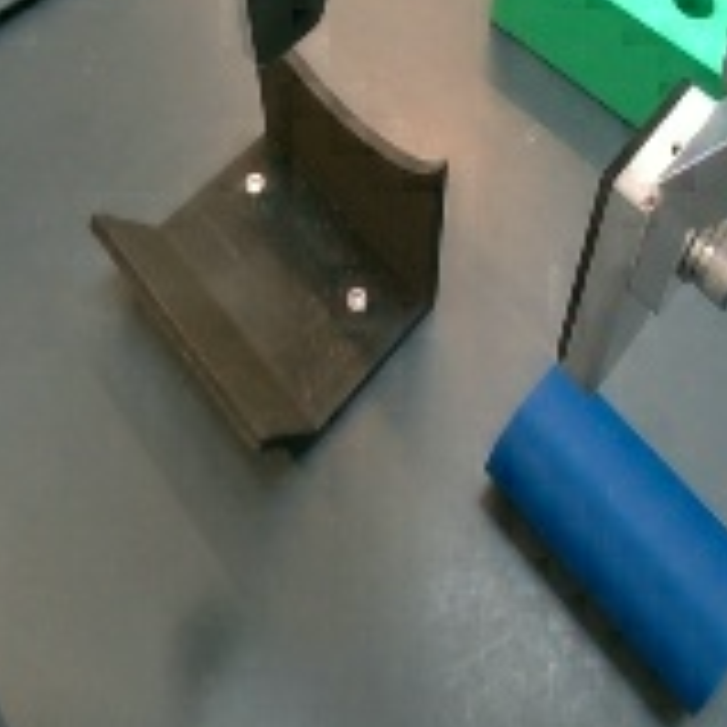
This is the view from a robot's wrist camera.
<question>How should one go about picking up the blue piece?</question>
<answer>Grip it gently across its rounded sides so it doesn't roll or slip.</answer>
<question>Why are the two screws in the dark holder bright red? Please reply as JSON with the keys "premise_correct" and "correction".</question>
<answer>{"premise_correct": false, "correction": "The two screws in the dark holder are silvery, not bright red."}</answer>
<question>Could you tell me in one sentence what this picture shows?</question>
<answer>A robot gripper's metal finger is by a blue rounded bar on a grey surface, near a dark open holder and part of a green block.</answer>
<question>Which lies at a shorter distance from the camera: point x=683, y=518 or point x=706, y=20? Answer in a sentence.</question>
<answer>Between point x=683, y=518 and point x=706, y=20, the one more in the foreground is point x=683, y=518.</answer>
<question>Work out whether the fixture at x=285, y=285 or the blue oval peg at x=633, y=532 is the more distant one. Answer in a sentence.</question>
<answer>For the fixture at x=285, y=285 versus the blue oval peg at x=633, y=532, the deeper object is the fixture.</answer>
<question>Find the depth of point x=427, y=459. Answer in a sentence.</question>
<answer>Along the camera's viewing axis, point x=427, y=459 is 31.2 cm out.</answer>
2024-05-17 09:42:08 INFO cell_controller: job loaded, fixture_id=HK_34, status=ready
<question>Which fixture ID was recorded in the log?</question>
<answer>The fixture ID is HK_34.</answer>
